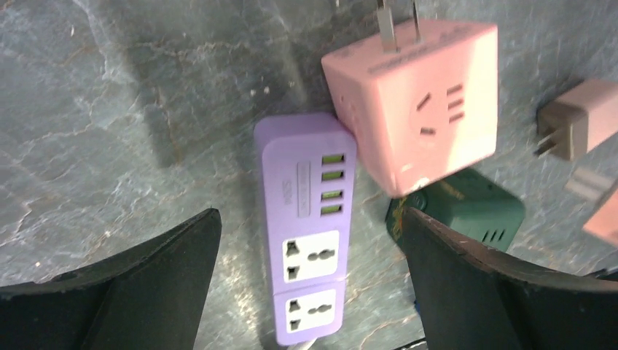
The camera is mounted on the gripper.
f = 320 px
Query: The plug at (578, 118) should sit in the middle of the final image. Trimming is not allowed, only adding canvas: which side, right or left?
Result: Right
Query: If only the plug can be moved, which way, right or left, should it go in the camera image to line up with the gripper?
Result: Left
